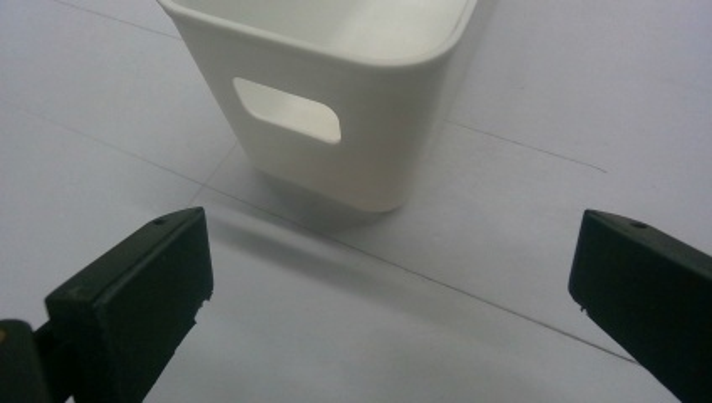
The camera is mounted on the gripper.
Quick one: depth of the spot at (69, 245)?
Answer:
About 17.6 cm
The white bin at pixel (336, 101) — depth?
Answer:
About 11.0 cm
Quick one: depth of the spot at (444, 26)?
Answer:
About 25.0 cm
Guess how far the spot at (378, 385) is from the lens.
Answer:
About 14.4 cm
